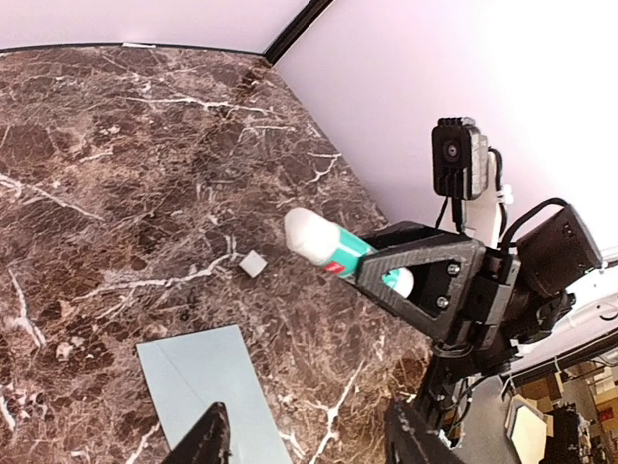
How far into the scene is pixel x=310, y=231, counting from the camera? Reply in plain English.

It's 0.158 meters away.

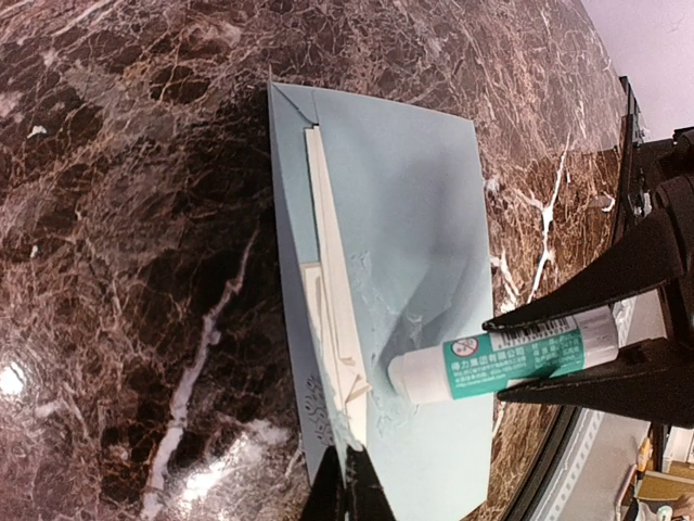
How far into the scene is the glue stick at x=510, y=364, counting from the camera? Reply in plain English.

It's 0.116 meters away.

